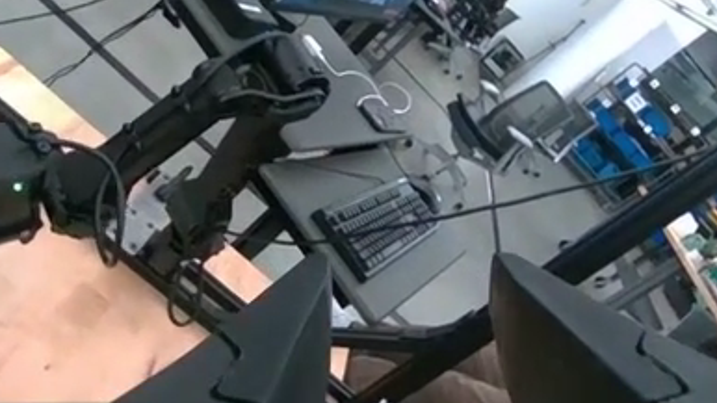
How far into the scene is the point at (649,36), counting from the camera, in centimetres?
The depth is 492.4 centimetres.
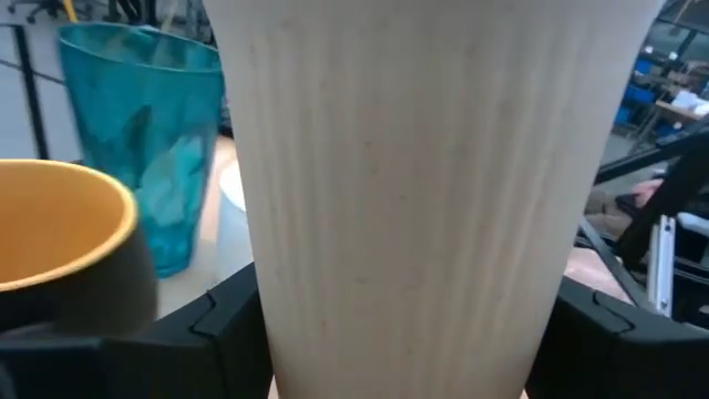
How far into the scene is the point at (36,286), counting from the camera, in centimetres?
The depth is 12.0 centimetres.
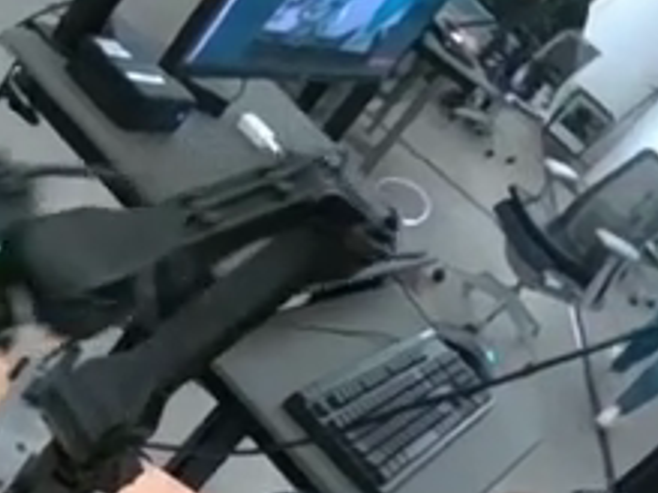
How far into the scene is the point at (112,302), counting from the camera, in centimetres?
The depth is 59.4 centimetres.
